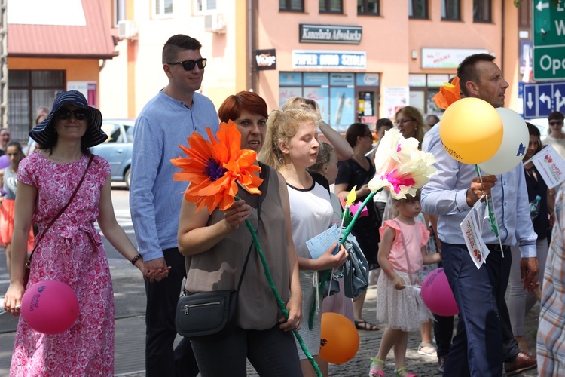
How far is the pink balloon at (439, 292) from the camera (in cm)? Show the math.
Endpoints: (433, 270), (451, 316)
Real size ≈ 33.2 cm
Size in the image = √((451 - 433)² + (316 - 270)²) = 49 px
Focal length ≈ 920 px
Depth = focal length · real size / size in the image = 920 · 33.2 / 49 = 623.3 cm
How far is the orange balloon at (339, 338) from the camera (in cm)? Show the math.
Endpoints: (336, 313), (336, 364)
Real size ≈ 29.7 cm
Size in the image = 364 - 313 = 51 px
Depth = focal length · real size / size in the image = 920 · 29.7 / 51 = 535.8 cm
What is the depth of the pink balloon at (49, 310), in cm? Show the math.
Endpoints: (20, 307), (79, 307)
Real size ≈ 29.8 cm
Size in the image = 79 - 20 = 59 px
Depth = focal length · real size / size in the image = 920 · 29.8 / 59 = 464.7 cm
